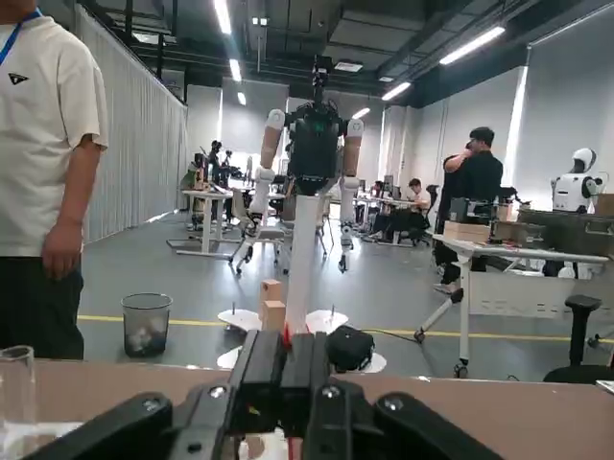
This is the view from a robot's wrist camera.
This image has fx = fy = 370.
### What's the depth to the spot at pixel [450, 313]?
3.14 m or so.

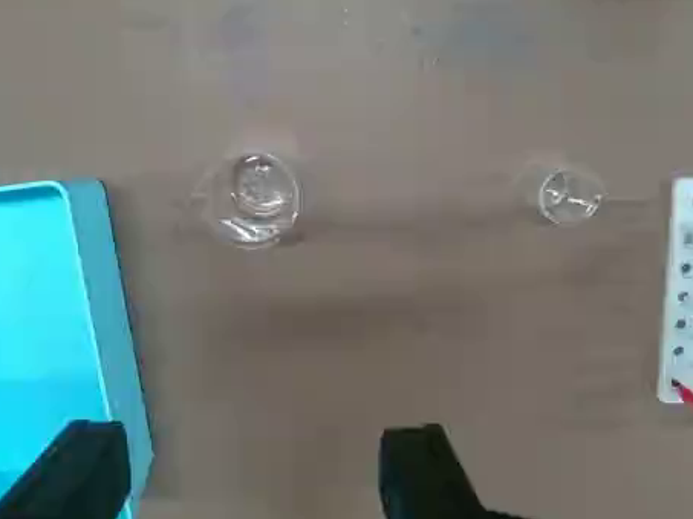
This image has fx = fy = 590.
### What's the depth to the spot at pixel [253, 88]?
0.53 m or so.

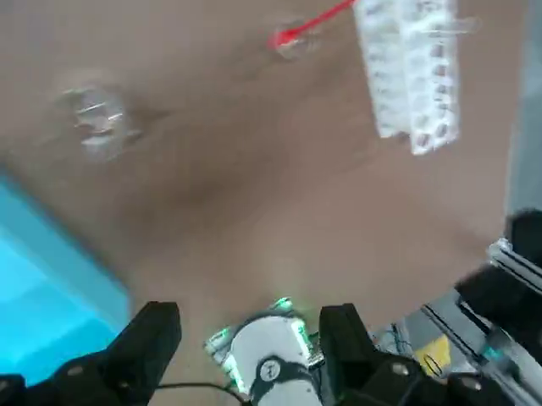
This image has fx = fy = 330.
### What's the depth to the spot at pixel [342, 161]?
0.57 m or so.

